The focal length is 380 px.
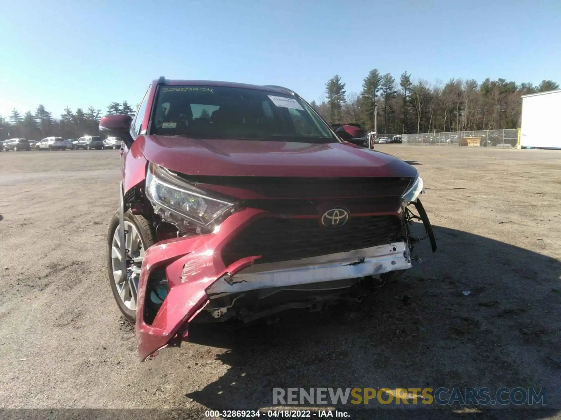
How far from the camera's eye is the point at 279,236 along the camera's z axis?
196 cm

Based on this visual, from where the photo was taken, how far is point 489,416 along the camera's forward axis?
75.3 inches

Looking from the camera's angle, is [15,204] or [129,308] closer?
[129,308]

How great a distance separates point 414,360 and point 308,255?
103 cm

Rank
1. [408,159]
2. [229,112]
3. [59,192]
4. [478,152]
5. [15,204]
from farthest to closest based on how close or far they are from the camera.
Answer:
[478,152], [408,159], [59,192], [15,204], [229,112]

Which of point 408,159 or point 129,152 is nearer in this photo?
point 129,152

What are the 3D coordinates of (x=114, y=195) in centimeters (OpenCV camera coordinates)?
(-379, -32, 868)

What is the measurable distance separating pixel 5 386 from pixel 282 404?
5.13 feet

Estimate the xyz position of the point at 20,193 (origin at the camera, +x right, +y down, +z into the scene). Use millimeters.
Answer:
(-6444, -402, 9391)

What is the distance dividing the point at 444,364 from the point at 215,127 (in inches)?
96.0

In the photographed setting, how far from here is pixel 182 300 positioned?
6.09 feet

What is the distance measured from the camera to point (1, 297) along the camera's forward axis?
10.8 ft

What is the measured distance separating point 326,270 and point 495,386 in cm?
116

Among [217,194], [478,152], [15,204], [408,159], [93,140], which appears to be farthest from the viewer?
[93,140]

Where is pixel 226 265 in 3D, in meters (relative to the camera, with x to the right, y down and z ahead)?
(-0.26, 0.27, 1.83)

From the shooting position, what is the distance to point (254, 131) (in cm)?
327

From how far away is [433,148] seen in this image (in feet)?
134

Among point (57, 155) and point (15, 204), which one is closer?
point (15, 204)

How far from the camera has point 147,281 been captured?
202cm

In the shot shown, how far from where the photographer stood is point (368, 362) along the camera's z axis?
2348mm

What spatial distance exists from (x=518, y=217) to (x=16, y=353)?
6.51 metres

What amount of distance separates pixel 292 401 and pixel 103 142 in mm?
53185

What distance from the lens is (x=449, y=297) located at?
3.23 m
